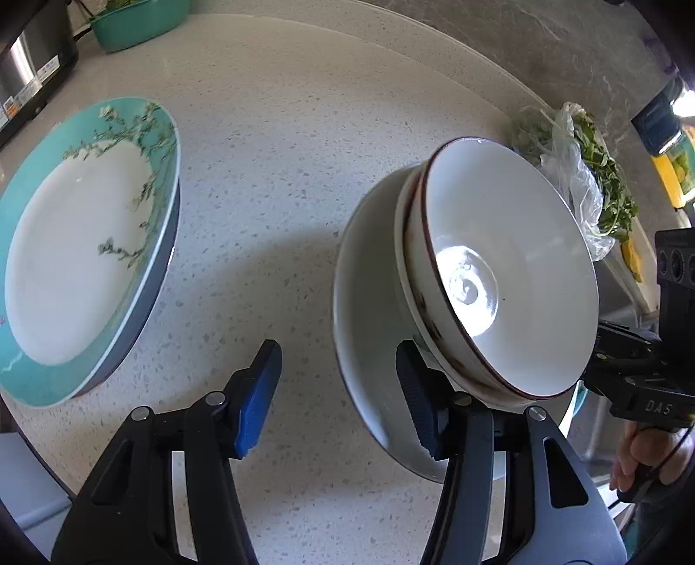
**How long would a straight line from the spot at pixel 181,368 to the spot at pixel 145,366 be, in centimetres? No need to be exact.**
Straight line: 3 centimetres.

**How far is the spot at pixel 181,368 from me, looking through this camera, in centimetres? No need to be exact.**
I'd say 14 centimetres.

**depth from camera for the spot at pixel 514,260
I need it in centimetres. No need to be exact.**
I'd say 14 centimetres.

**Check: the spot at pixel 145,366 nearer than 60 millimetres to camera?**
No.

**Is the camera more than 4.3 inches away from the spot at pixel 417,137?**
Yes.

